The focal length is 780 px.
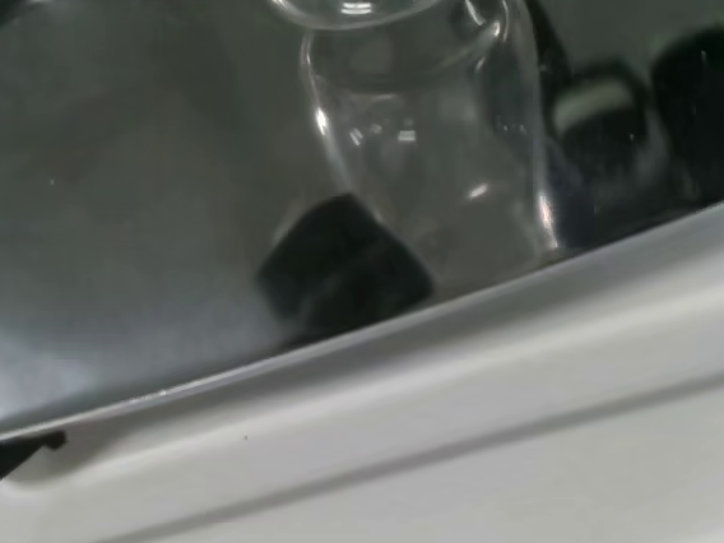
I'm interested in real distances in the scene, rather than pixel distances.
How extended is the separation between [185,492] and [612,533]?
62 mm

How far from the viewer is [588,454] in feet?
0.34

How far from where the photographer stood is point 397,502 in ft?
0.36

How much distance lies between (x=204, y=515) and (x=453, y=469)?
3.8 centimetres

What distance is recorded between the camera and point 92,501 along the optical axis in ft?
0.41

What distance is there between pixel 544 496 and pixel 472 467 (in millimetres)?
11

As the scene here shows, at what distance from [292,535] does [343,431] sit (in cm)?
1.6

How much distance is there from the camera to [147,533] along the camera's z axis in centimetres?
11.8

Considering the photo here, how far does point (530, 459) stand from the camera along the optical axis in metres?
0.11

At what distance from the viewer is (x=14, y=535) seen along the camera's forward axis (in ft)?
0.41

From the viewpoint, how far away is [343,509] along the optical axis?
0.11 m

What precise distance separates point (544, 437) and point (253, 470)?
4.4 cm

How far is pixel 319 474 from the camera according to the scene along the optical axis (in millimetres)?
115

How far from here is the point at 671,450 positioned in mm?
102

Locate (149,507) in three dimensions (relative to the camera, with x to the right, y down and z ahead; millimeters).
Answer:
(-32, 36, 121)

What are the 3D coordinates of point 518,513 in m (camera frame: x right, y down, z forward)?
(0.021, 0.032, 0.103)

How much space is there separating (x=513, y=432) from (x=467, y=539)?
16 mm

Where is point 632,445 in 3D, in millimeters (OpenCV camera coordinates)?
(36, 23, 104)
